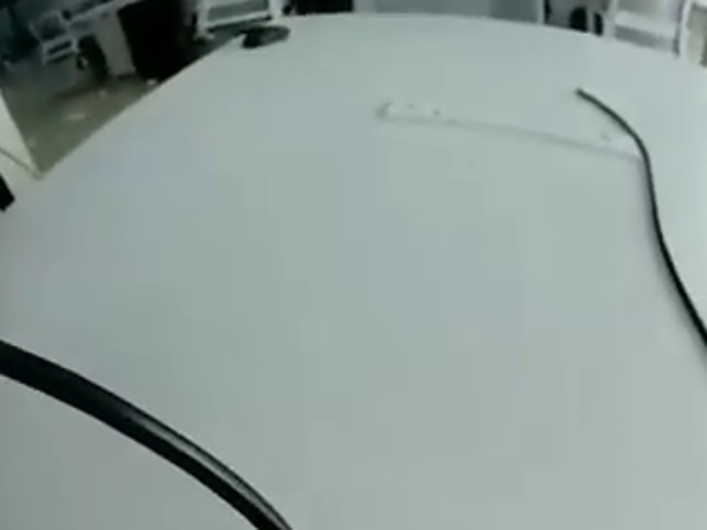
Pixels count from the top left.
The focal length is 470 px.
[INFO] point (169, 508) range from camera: 210 millimetres
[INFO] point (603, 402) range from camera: 236 millimetres
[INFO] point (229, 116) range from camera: 592 millimetres
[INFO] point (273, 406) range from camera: 256 millimetres
